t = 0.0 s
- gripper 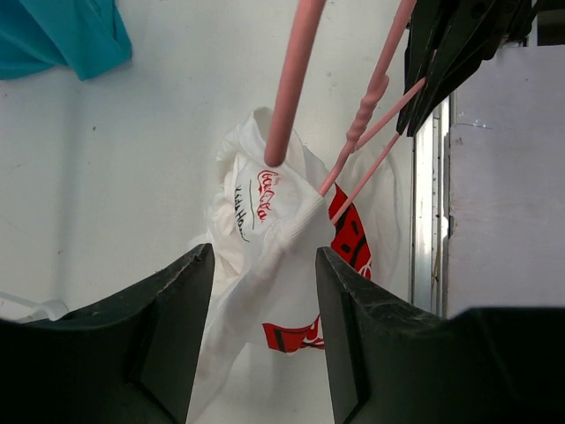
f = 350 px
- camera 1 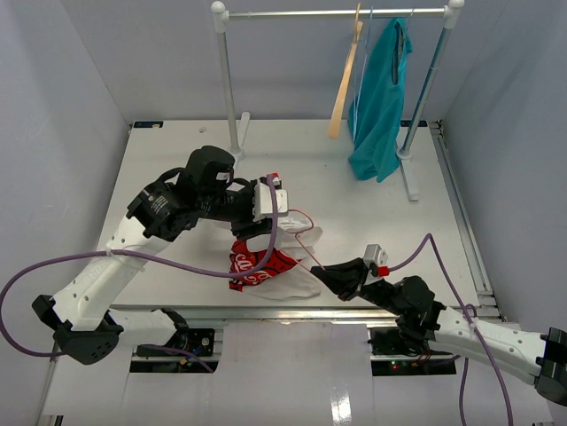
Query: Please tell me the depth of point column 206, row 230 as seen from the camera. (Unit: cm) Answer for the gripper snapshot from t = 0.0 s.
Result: 49.1 cm
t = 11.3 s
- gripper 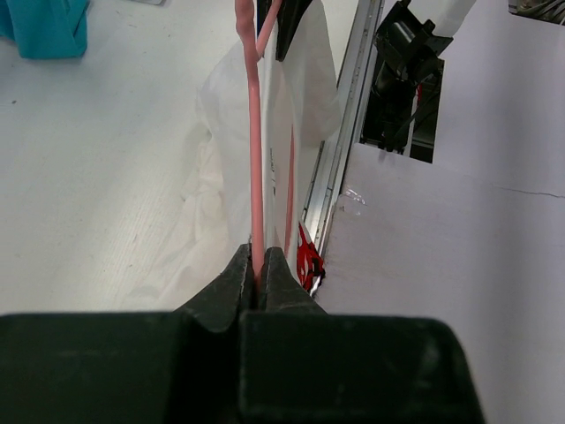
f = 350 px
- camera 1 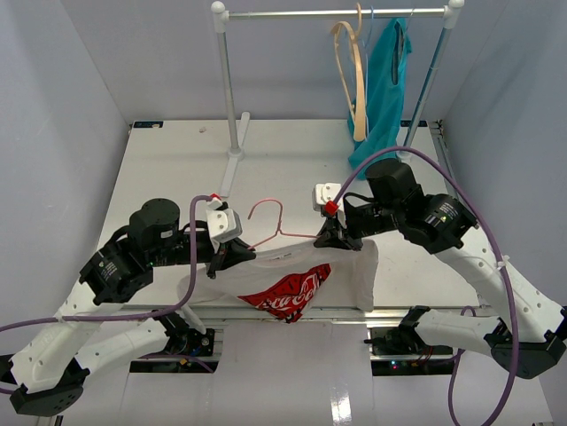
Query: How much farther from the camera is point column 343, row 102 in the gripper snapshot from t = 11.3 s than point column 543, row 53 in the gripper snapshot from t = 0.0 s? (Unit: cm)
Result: 15.8 cm
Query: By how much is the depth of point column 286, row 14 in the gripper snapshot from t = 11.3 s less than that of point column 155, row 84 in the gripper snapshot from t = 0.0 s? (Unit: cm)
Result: 34.0 cm
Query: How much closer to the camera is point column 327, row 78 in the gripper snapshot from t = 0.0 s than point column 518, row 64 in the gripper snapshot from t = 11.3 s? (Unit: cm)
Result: 13.5 cm
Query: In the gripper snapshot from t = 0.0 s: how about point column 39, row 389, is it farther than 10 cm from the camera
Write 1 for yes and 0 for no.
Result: 0
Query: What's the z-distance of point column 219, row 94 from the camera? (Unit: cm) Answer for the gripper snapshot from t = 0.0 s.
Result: 50.0 cm
